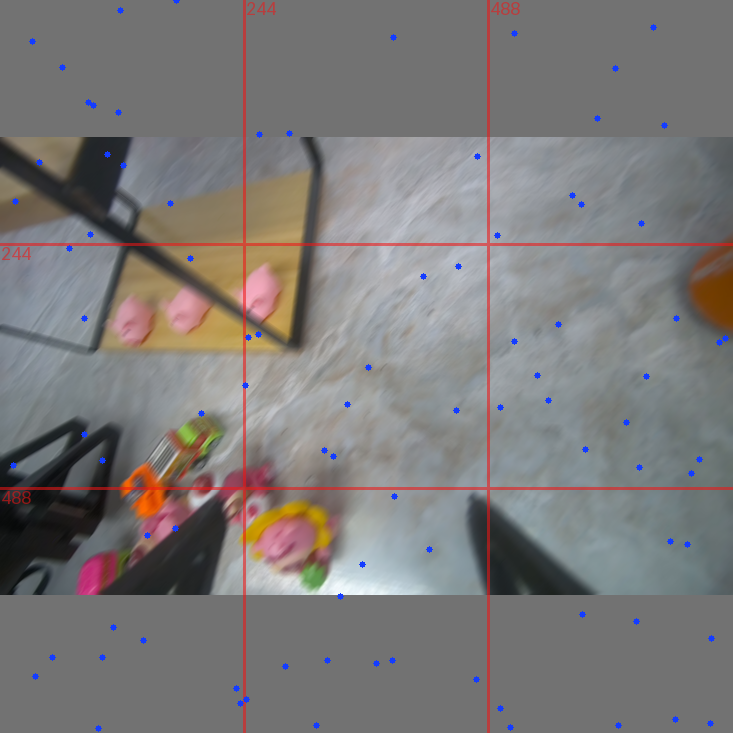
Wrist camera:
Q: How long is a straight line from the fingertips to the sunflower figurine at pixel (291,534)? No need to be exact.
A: about 9 cm
